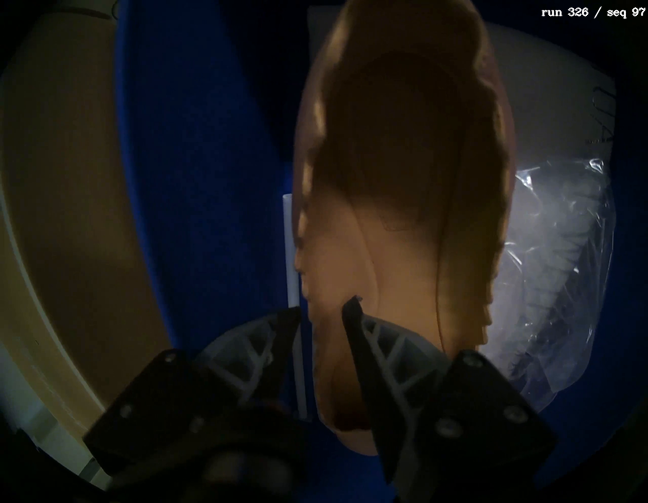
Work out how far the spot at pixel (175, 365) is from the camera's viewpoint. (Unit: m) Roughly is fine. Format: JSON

{"value_m": 0.07}

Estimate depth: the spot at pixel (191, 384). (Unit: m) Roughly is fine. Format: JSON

{"value_m": 0.06}

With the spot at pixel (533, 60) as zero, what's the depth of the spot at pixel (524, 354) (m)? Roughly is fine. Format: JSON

{"value_m": 0.05}

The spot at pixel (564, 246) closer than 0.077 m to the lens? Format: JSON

{"value": false}

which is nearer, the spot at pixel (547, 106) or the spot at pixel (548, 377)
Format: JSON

{"value": "spot at pixel (547, 106)"}

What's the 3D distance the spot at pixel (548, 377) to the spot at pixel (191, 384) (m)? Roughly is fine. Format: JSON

{"value_m": 0.20}

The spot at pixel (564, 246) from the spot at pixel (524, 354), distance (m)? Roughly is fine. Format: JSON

{"value_m": 0.07}

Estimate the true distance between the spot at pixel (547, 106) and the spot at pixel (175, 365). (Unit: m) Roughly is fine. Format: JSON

{"value_m": 0.18}

